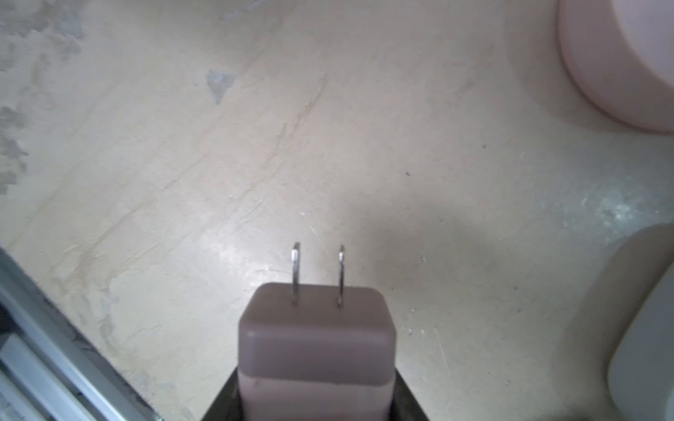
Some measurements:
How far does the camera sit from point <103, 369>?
Close to 17.2 centimeters.
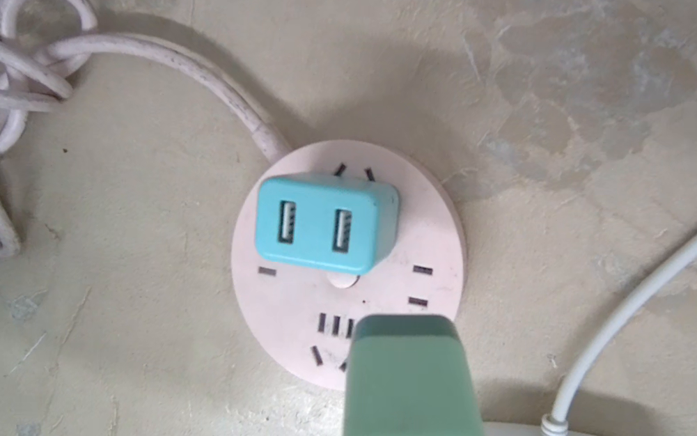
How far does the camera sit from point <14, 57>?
Close to 22.2 centimeters.
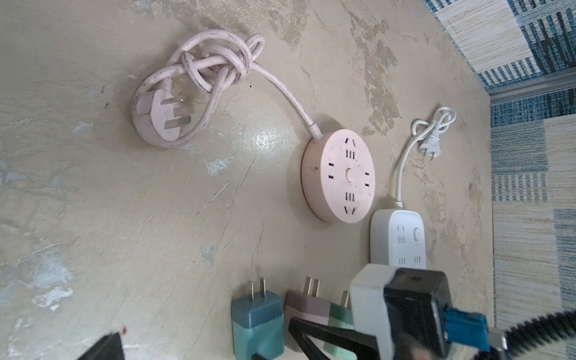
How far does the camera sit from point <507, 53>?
Close to 73.1 centimeters.
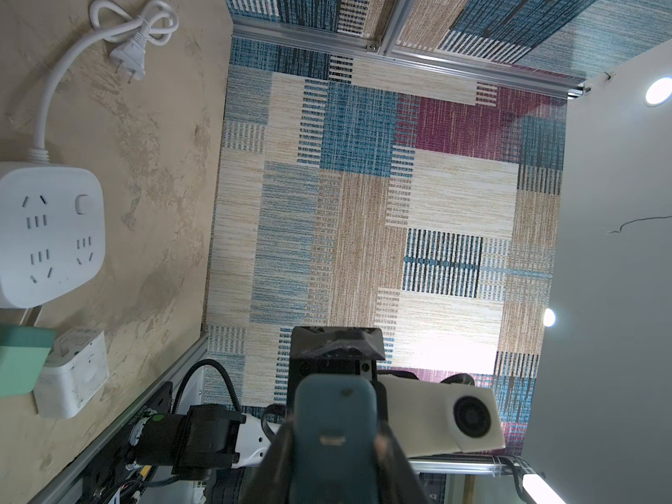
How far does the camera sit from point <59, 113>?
Close to 24.4 centimeters.
